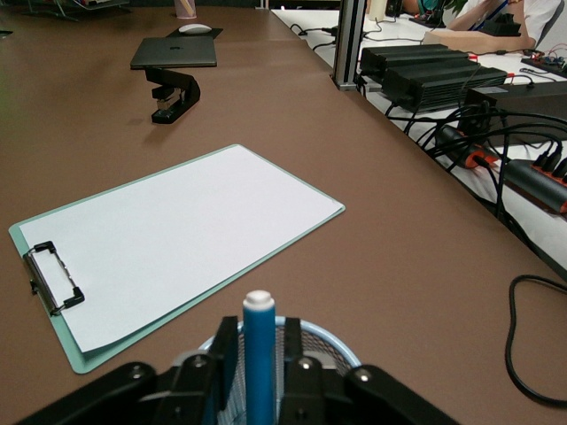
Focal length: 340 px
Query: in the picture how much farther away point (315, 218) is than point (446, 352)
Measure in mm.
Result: Close to 127 millimetres.
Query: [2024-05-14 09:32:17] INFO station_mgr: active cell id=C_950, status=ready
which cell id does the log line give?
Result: The log line gives cell id C_950.
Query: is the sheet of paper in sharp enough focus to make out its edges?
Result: Yes, the paper's edges are clear against the board.
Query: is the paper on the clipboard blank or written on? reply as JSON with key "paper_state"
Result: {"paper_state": "blank"}
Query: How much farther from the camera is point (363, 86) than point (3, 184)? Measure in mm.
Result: Estimated 359 millimetres.
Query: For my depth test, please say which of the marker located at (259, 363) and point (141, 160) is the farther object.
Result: It would be point (141, 160).
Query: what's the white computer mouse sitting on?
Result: a dark, flat pad
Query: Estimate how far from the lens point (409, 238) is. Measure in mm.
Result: Close to 377 millimetres.
